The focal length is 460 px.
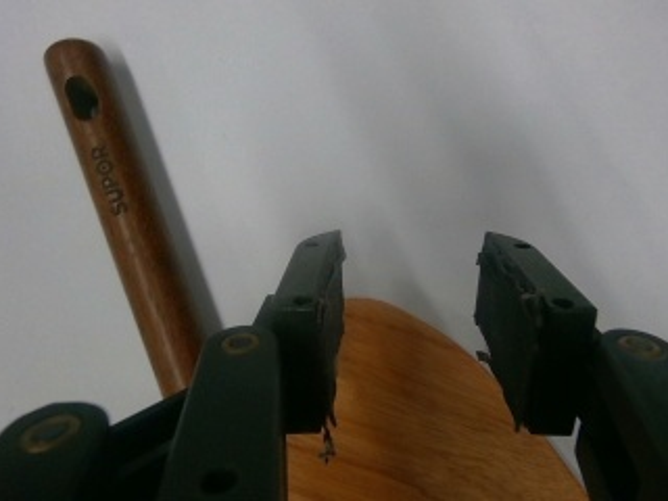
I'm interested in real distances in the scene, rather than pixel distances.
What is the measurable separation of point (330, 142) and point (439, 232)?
49 millimetres

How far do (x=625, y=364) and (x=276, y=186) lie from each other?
121 millimetres

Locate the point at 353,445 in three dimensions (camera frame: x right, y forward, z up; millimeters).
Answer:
(7, 147, -63)

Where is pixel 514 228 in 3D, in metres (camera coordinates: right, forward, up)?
(0.065, 0.158, 0.008)

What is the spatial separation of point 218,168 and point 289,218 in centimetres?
3.0

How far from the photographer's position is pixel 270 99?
0.16 metres

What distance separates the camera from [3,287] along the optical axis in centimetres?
15.5

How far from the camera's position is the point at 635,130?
6.34 inches

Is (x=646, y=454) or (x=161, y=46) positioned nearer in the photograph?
(x=646, y=454)

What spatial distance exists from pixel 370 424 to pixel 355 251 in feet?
0.19

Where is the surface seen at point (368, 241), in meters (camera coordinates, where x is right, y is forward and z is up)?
(0.012, 0.157, 0.003)

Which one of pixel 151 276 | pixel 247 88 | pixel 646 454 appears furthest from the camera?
pixel 247 88

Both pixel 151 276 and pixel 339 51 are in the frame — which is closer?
pixel 151 276

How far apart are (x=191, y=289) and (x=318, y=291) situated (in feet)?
0.29

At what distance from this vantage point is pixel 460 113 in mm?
161

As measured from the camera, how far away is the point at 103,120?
145mm

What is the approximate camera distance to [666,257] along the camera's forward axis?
15.8 cm

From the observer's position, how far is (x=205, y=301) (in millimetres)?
155

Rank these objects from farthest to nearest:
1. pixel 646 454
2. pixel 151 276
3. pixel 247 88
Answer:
1. pixel 247 88
2. pixel 151 276
3. pixel 646 454

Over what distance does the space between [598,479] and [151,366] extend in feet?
0.40

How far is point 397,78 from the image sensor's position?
162 millimetres

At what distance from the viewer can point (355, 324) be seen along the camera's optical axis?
14.9cm
